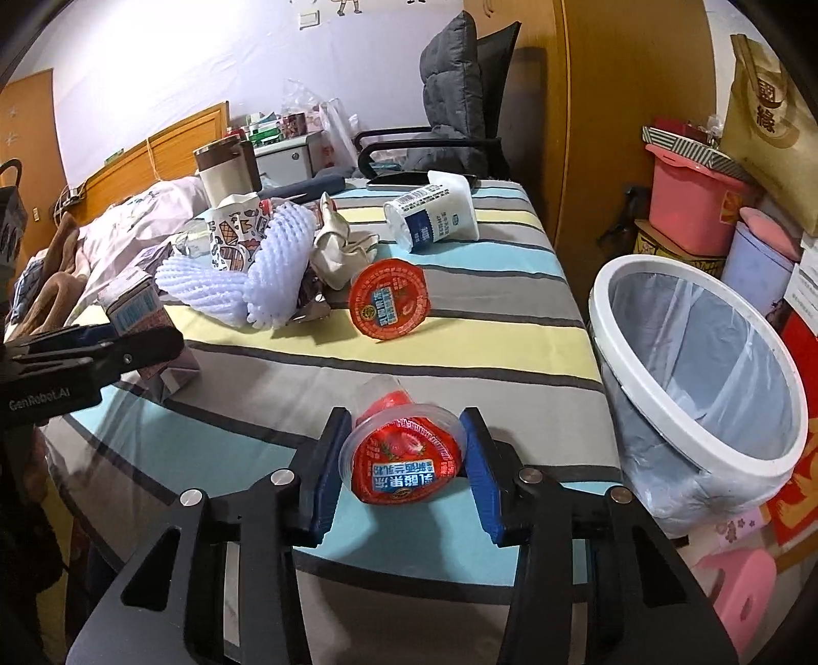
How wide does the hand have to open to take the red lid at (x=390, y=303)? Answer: approx. 4.4 centimetres
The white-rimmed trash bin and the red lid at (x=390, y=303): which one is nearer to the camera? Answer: the red lid
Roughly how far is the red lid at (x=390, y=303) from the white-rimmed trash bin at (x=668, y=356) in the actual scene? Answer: approx. 32.2 centimetres
